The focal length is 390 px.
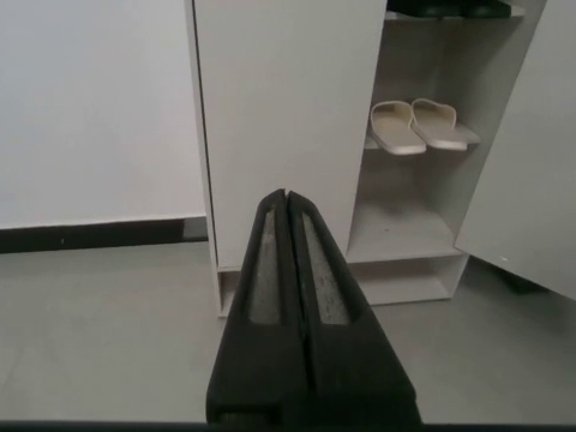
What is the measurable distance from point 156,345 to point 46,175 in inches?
15.85

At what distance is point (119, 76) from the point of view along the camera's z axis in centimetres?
67.0

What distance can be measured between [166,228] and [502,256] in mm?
641

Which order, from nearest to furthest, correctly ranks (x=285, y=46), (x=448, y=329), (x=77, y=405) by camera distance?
(x=285, y=46)
(x=77, y=405)
(x=448, y=329)

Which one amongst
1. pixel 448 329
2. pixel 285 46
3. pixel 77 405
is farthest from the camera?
pixel 448 329

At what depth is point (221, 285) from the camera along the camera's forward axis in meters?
0.70

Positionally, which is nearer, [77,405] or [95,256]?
[77,405]

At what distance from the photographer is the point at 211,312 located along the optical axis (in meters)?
0.74

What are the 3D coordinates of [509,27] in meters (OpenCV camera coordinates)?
(0.298, -0.256, 0.568)

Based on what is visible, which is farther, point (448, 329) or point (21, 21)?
point (448, 329)

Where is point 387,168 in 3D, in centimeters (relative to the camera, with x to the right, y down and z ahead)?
(21.3, -10.4, 89.0)

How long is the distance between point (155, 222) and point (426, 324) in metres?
0.58

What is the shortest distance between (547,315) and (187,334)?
0.67 meters

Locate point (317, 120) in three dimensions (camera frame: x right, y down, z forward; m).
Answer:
(0.036, -0.122, 0.513)

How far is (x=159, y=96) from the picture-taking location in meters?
0.70

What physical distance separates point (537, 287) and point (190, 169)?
0.74m

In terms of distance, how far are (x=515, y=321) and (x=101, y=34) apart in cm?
88.6

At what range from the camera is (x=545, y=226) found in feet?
1.99

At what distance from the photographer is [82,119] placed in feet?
2.30

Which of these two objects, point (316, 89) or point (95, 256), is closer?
point (316, 89)

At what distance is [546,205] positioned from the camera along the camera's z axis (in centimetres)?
59.2

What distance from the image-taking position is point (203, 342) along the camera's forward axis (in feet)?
2.22

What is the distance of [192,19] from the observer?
0.41 m
